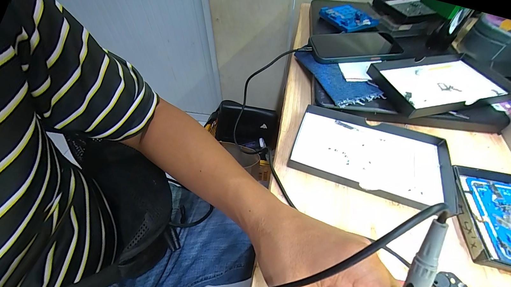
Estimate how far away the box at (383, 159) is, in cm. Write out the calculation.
Edge pixels: (295, 136), (456, 187)
True size ≈ 20.6 cm
Size in pixels = √((456 - 295)² + (187 - 136)²) = 169 px
Focal length ≈ 220 px
Depth = focal length · true size / size in pixels = 220 · 20.6 / 169 = 26.8 cm
